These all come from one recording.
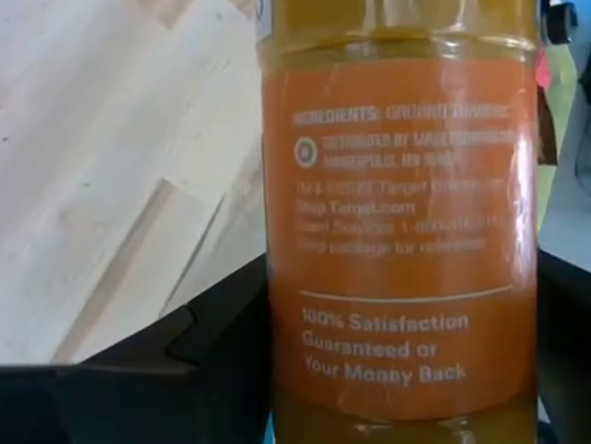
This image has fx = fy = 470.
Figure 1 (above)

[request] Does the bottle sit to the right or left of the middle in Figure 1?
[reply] Right.
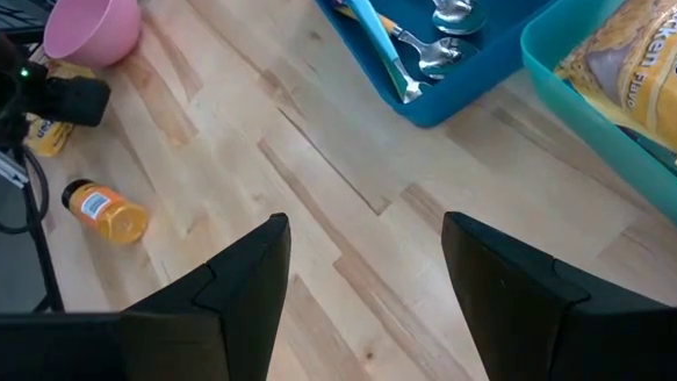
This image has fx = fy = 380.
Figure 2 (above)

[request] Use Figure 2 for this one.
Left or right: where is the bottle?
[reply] Left.
